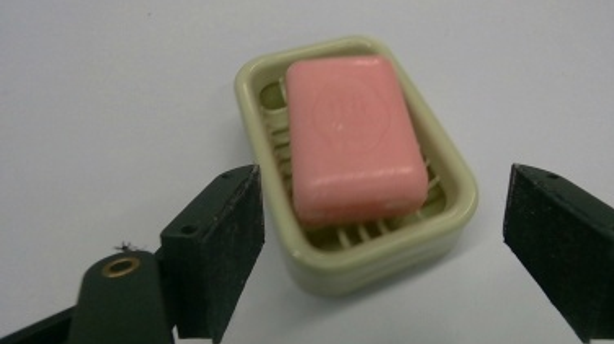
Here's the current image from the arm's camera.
If the gripper fingers can only open to 110 mm, is the pink soap bar narrow enough to fit between them?
yes
Toward the pink soap bar near (360,167), how far does the soap dish near (342,256) need to go in each camera direction: left/right, up/down, forward/back? Roughly is fine.
7 mm to the right, 34 mm up and 5 mm forward
